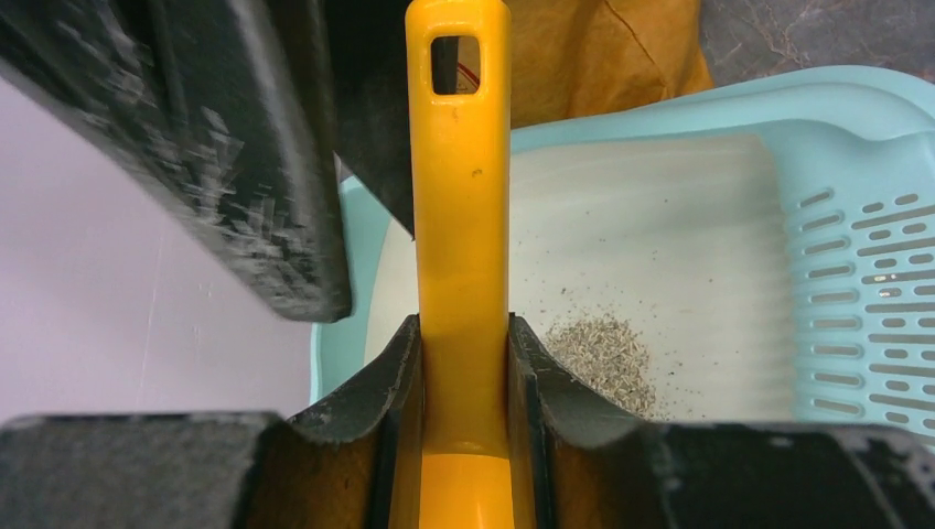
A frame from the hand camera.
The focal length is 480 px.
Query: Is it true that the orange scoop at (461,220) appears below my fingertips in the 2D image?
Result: no
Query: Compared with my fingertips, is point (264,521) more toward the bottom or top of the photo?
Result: bottom
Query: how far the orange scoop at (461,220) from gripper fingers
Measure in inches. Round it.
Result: 2
